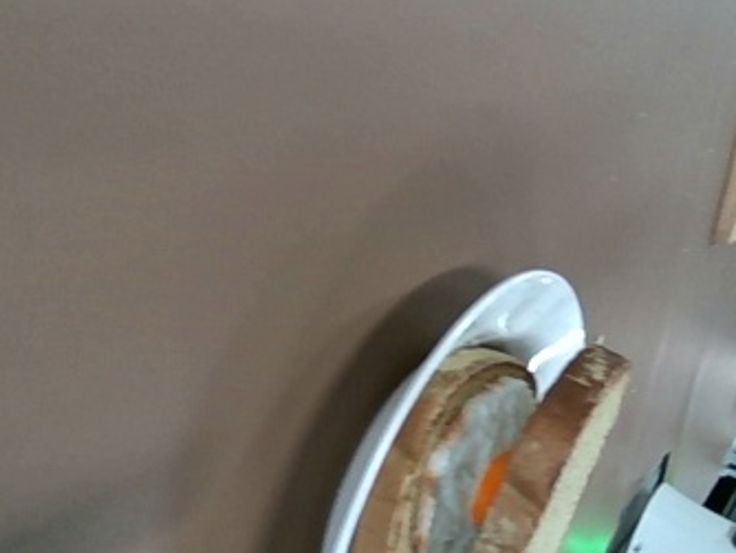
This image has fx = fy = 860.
At what distance from the camera does pixel (494, 283) appear, in mm? Answer in JSON. -> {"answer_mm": 395}
In this picture, how far from the camera is pixel (316, 424), in mm? Answer in JSON. -> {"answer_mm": 296}
distance camera pixel (659, 283)
(Unit: mm) Answer in JSON. -> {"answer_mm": 672}
Depth of pixel (157, 84) from the viewer, in mm? Answer in JSON. -> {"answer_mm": 198}
Where along the depth axis is pixel (65, 404), counting from the camera, in mm? Answer in JSON. -> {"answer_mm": 199}
How far off is pixel (157, 84) from pixel (494, 283), in mm? Answer in JSON. -> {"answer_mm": 229}
